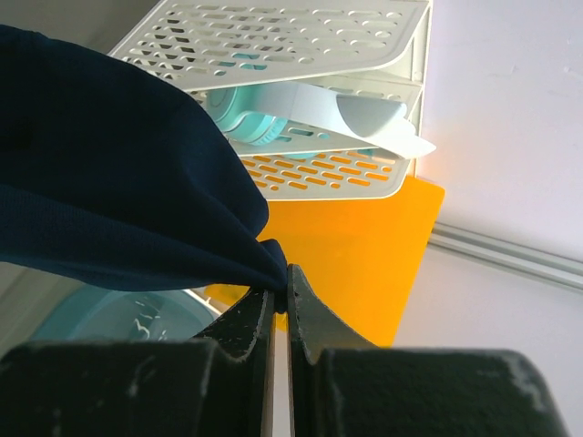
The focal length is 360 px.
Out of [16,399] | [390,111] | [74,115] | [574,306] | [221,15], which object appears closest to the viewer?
[16,399]

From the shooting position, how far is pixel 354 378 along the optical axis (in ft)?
0.103

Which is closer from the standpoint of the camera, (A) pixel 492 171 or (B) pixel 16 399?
(B) pixel 16 399

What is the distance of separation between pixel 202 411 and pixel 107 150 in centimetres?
15.9

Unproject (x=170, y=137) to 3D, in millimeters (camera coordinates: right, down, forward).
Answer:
(-55, -38, 161)

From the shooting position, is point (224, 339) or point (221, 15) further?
point (221, 15)

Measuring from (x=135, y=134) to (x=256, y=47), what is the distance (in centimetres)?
17.7

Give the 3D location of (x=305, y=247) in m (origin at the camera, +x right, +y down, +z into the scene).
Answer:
(0.018, 0.032, 0.450)

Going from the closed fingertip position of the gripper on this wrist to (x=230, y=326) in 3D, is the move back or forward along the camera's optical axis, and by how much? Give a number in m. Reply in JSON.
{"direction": "back", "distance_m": 0.066}

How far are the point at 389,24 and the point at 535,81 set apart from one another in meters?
0.139

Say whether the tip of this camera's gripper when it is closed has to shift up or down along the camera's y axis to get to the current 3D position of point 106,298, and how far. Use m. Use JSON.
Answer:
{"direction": "down", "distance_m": 0.052}

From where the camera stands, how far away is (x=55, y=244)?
12.1 centimetres

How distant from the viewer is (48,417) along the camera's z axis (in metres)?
0.029

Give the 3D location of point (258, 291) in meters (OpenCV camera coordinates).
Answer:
(-0.010, 0.021, 0.109)

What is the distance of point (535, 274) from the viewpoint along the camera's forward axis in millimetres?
482

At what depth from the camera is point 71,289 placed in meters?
0.375

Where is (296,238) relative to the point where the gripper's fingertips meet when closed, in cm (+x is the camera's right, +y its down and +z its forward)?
(1.0, 0.1, 30.6)

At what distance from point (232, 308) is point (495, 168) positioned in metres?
0.399

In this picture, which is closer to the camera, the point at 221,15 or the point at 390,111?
the point at 390,111

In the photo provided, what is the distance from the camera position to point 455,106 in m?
0.357

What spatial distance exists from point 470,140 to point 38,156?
38.4 centimetres

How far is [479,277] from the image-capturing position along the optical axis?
0.506 metres

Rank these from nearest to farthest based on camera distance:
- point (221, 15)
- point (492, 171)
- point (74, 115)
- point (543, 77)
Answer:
1. point (74, 115)
2. point (543, 77)
3. point (221, 15)
4. point (492, 171)

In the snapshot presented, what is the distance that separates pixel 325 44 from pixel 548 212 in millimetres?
336

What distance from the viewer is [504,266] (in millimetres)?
498

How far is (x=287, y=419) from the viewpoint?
0.063m

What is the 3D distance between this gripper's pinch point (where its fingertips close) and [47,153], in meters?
0.121
